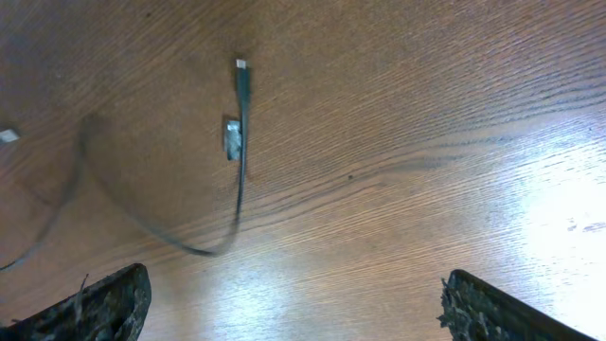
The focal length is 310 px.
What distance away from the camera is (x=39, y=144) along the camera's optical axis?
0.34m

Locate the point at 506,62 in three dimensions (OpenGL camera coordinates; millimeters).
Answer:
(135, 70, -199)

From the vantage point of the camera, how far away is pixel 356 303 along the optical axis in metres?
0.31

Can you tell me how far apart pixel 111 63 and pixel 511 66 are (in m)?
0.32

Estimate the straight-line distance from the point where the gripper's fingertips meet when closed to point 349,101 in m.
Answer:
0.17

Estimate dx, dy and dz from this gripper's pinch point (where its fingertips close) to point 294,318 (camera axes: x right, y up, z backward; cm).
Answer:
(-0.7, -13.1, -24.6)

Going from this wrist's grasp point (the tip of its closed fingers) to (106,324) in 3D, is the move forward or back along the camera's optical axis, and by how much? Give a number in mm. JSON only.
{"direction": "back", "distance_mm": 21}

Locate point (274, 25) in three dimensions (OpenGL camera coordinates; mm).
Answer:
(-19, 108, -228)

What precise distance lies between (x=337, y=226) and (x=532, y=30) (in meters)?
0.20

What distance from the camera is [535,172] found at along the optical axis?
0.22 metres

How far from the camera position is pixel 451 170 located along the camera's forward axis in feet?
0.77

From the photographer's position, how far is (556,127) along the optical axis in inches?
8.11

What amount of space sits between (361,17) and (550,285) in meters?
0.26

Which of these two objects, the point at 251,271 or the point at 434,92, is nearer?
the point at 434,92

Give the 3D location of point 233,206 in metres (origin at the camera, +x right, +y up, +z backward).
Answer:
(-0.066, -0.035, -0.302)

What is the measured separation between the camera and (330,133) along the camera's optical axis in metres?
0.25

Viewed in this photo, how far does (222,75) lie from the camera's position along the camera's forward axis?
253 mm

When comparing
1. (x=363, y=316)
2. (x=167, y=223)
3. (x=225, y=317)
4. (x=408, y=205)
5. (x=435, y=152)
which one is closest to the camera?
(x=435, y=152)

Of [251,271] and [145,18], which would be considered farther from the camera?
[251,271]

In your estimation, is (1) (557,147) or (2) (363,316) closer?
(1) (557,147)

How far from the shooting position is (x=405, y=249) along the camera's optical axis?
27.1cm

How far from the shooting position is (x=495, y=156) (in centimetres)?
22.3

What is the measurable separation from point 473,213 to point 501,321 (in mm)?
197

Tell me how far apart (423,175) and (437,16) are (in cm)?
11.3

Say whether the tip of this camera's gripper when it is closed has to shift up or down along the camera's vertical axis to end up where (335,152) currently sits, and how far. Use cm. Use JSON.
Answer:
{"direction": "up", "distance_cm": 4.9}

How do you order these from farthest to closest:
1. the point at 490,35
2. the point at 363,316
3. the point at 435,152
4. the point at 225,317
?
1. the point at 225,317
2. the point at 363,316
3. the point at 435,152
4. the point at 490,35

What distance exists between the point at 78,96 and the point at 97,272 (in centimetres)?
23.8
